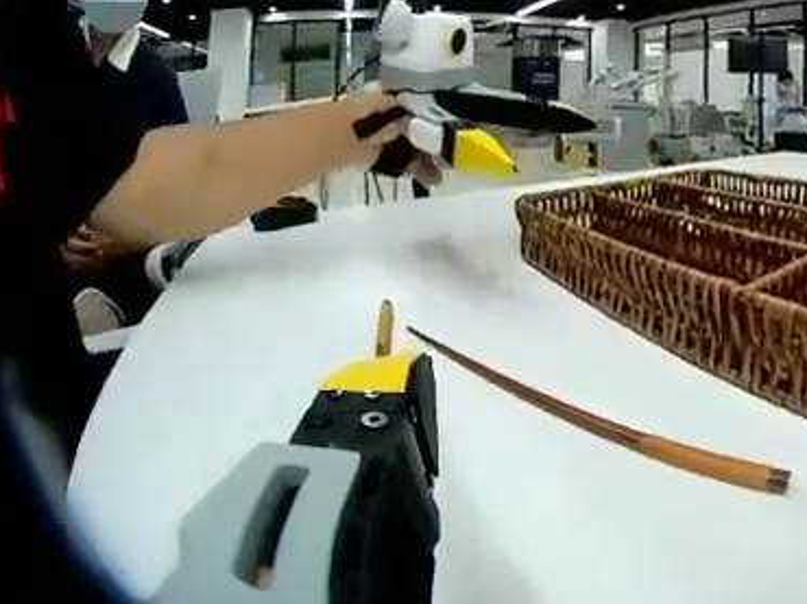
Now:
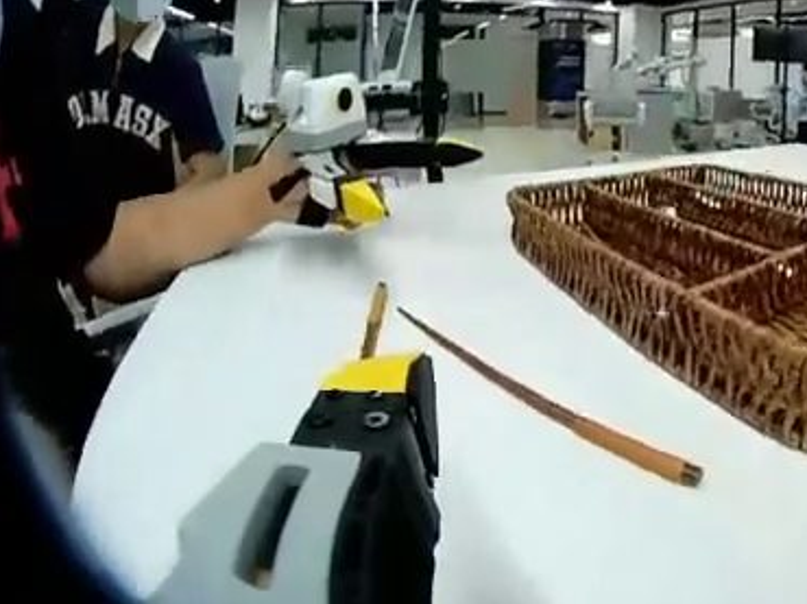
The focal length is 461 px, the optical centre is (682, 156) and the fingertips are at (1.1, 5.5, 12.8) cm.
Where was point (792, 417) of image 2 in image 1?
out of view
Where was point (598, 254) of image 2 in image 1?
[633, 257]
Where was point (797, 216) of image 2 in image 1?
out of view
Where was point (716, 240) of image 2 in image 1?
[747, 240]
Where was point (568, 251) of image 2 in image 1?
[593, 257]
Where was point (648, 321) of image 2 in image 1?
[697, 324]
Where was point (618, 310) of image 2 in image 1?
[657, 315]
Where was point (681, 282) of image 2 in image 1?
[734, 279]
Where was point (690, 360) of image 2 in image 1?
[749, 362]
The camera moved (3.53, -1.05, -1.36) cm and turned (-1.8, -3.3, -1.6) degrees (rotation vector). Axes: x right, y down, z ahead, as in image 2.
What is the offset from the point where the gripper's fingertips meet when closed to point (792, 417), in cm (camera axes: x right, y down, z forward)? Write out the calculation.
Same point in image 1: out of view, so can't triangulate
Depth by eye ≈ 16.5 cm
Right of the camera ≈ 4.6 cm
Down from the camera ≈ 10.8 cm
Offset = (right, down, depth) - fingertips = (4.6, 10.8, 16.5) - (1.1, 5.5, 12.8) = (3.5, 5.3, 3.7) cm
If I closed now, would that point be between the fingertips? no
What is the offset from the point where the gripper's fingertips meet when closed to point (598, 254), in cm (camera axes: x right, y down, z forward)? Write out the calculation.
Same point in image 1: (633, 257)
Lens distortion: small
Corrected for the turn = (633, 257) rotated by (1.8, 3.3, 1.6) degrees = (657, 240)
Disparity in x = 657 - 598 = 59 px
Pixels from centre = 657 - 682 = -25 px
Depth = (focal length * move right - pixels from centre * move ahead) / disparity = (461 * 3.53 - (-25) * (-1.36)) / 59 = (1627.33 - 34) / 59 = 1593.33 / 59 = 27.0 cm
Right of the camera ≈ -5.1 cm
Down from the camera ≈ 5.9 cm
Offset = (right, down, depth) - fingertips = (-5.1, 5.9, 27.0) - (1.1, 5.5, 12.8) = (-6.2, 0.4, 14.2) cm
If I closed now, would that point be between the fingertips? no
